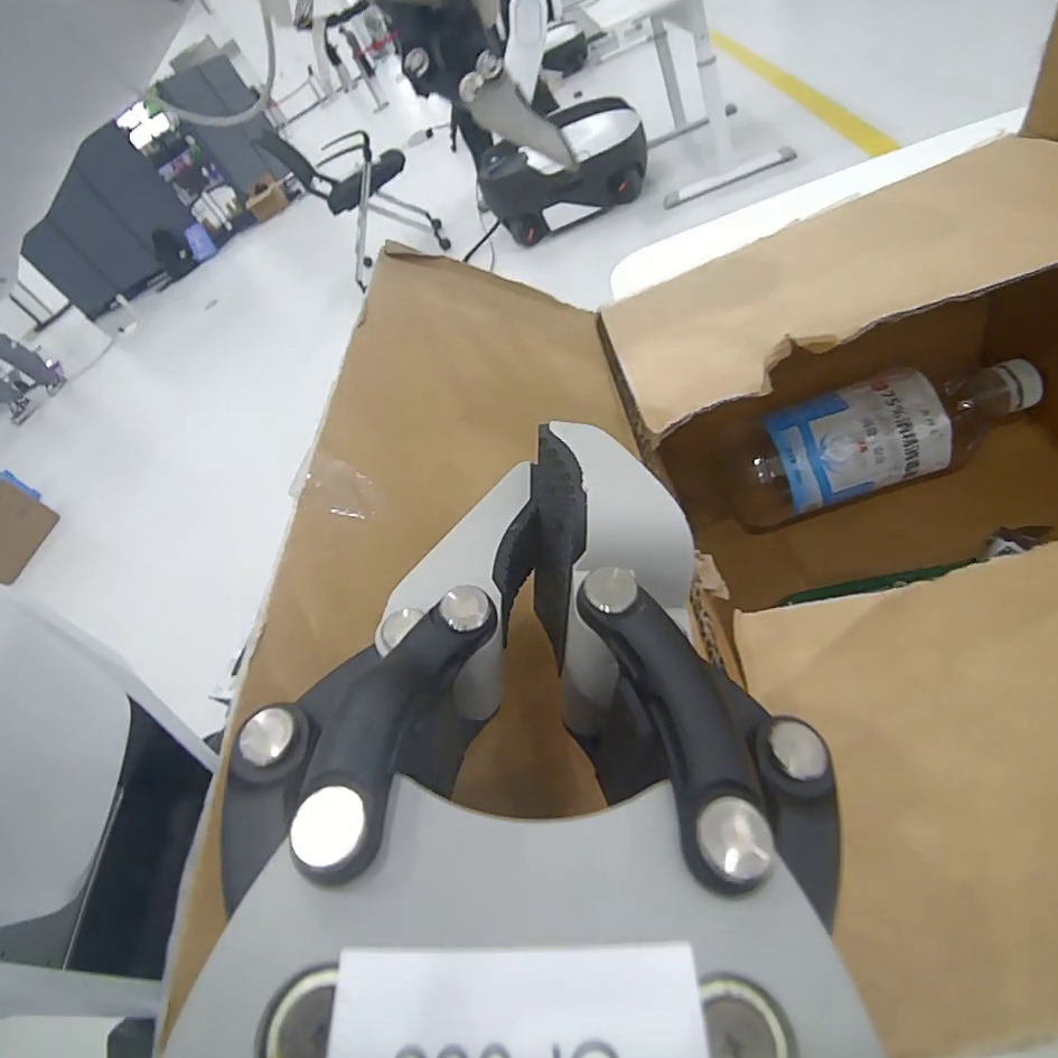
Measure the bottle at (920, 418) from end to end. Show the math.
Actual size ≈ 18.1 cm
Edge pixels: (731, 482), (1040, 379)
Size in pixels = sqrt((1040 - 731)^2 + (482 - 379)^2) = 326 px
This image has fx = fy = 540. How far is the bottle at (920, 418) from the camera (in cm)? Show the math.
Distance from the camera = focal length * actual size / size in pixels = 540 * 18.1 / 326 = 30.0 cm
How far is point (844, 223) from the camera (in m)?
0.253
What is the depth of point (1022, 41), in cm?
178.9
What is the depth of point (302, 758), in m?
0.066
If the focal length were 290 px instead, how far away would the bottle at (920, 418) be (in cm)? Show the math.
Distance from the camera = focal length * actual size / size in pixels = 290 * 18.1 / 326 = 16.1 cm
